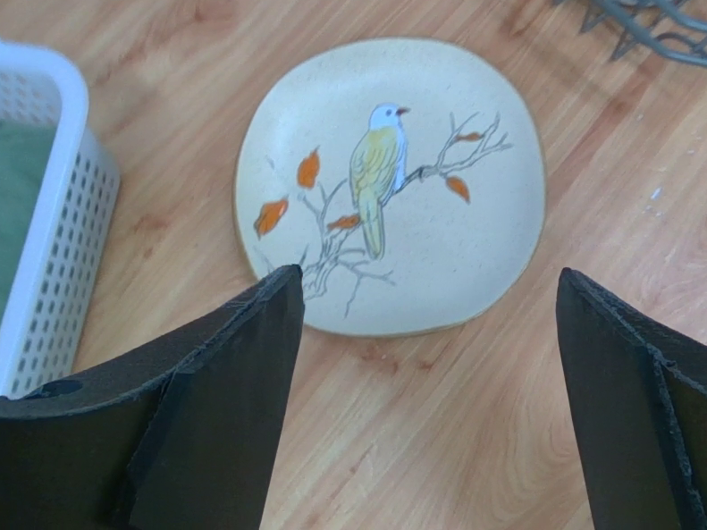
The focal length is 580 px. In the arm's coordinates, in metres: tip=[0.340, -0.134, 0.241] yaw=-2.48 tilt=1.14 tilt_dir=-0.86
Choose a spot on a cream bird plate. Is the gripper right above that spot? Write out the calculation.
Cream bird plate: pixel (391, 182)
Where the gripper would land: (470, 337)
Gap right in the image ~ -0.051 m
Gap up in the image ~ 0.098 m
Image right, in the arm's axes = (cos(yaw), sin(yaw)) = (cos(-2.48), sin(-2.48)) = (-0.789, -0.614)
Image up, in the arm's axes = (-sin(yaw), cos(yaw)) = (0.614, -0.789)
Move = gap right * image right + gap up * image up = -0.051 * (-0.789, -0.614) + 0.098 * (0.614, -0.789) = (0.100, -0.046) m
Goal = tip + move = (0.340, -0.134) + (0.100, -0.046) = (0.440, -0.180) m
Distance to move = sqrt(0.100**2 + (-0.046)**2) = 0.110 m
Lined up (within 0.02 m)? 0.110 >= 0.02, so no
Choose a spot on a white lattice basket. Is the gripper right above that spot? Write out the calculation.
White lattice basket: pixel (54, 222)
Where the gripper would land: (470, 337)
Gap right in the image ~ -0.206 m
Gap up in the image ~ 0.049 m
Image right, in the arm's axes = (cos(yaw), sin(yaw)) = (cos(-2.48), sin(-2.48)) = (-0.789, -0.614)
Image up, in the arm's axes = (-sin(yaw), cos(yaw)) = (0.614, -0.789)
Move = gap right * image right + gap up * image up = -0.206 * (-0.789, -0.614) + 0.049 * (0.614, -0.789) = (0.193, 0.088) m
Goal = tip + move = (0.340, -0.134) + (0.193, 0.088) = (0.533, -0.046) m
Distance to move = sqrt(0.193**2 + 0.088**2) = 0.212 m
Lined up (within 0.02 m)? 0.212 >= 0.02, so no
